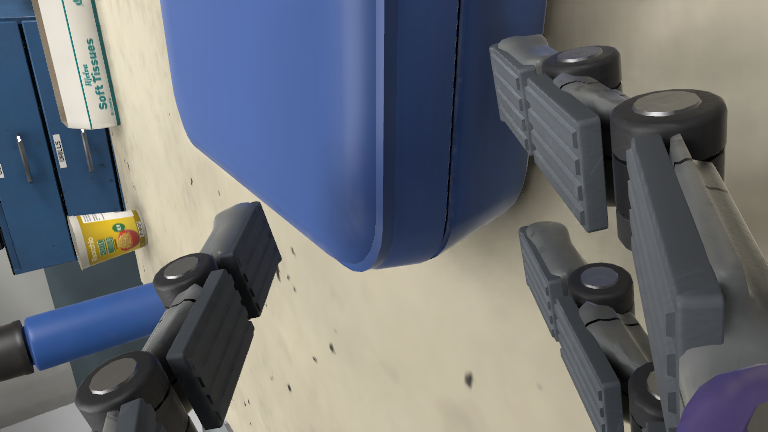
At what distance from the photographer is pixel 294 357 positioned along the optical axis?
18.49 inches

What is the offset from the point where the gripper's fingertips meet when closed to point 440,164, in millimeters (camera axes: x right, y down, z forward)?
(16, -20, 24)

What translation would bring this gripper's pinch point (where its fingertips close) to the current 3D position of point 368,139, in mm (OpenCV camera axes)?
(-6, -26, 12)

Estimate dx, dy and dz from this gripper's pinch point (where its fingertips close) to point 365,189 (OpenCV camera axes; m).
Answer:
(-0.007, -0.012, 0.018)

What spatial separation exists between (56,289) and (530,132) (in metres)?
2.918

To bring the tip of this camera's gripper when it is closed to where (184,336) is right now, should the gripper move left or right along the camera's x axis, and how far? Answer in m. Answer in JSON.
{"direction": "left", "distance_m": 0.040}

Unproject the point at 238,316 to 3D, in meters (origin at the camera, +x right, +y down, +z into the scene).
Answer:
(-0.034, 0.023, 0.131)

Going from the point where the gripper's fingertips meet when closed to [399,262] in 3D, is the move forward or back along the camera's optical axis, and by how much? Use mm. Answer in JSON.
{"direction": "forward", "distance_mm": 39}

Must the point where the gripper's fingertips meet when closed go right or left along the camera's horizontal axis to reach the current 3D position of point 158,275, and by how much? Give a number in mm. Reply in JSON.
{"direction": "left", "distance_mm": 54}

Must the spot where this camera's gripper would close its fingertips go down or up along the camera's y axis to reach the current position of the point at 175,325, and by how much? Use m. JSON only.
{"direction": "down", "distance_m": 0.018}

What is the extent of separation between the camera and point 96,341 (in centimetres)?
78.1

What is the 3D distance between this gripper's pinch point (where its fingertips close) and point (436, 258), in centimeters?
12.4

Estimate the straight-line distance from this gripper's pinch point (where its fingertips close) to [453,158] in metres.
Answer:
0.040

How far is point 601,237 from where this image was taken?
0.613 feet

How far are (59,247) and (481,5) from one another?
205.7cm

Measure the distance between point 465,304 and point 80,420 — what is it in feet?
9.208

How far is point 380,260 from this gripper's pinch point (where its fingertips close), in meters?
0.034

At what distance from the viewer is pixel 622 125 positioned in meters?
0.079

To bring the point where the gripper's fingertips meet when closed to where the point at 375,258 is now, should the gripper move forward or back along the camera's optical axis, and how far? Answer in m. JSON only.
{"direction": "forward", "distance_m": 0.030}

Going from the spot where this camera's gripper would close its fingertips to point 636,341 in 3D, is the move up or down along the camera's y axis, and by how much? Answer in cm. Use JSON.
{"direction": "down", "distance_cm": 2.2}
